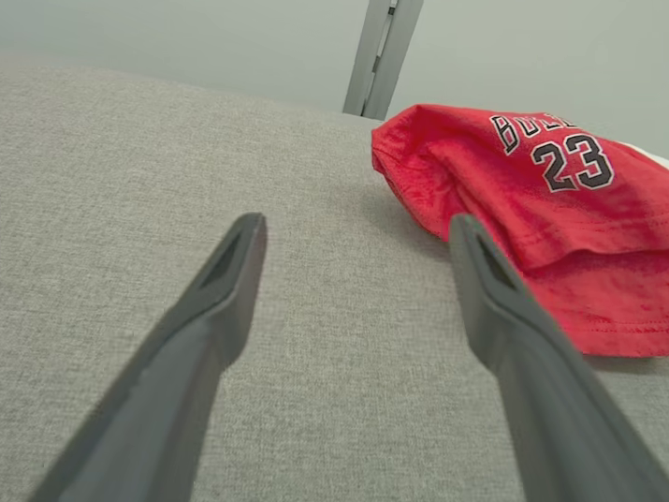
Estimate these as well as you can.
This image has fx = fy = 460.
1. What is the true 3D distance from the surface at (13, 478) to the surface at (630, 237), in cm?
Approximately 28.3 cm
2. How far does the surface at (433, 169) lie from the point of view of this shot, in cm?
Approximately 26.9 cm
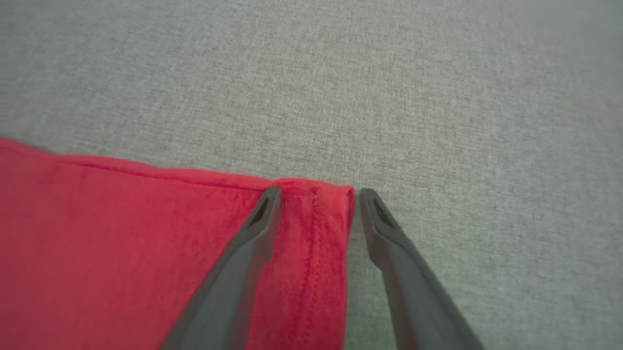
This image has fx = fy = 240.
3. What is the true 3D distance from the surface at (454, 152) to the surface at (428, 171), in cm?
Approximately 1.8 cm
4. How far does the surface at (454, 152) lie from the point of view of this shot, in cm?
Approximately 11.1 cm
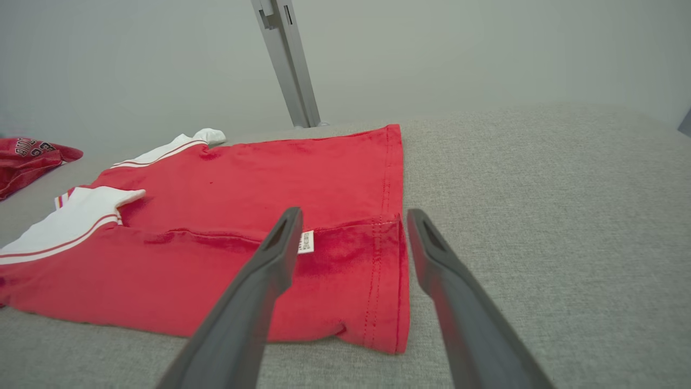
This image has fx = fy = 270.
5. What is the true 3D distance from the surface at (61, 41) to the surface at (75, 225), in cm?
Approximately 66.6 cm
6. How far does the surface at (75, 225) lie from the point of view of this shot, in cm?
Approximately 27.0 cm
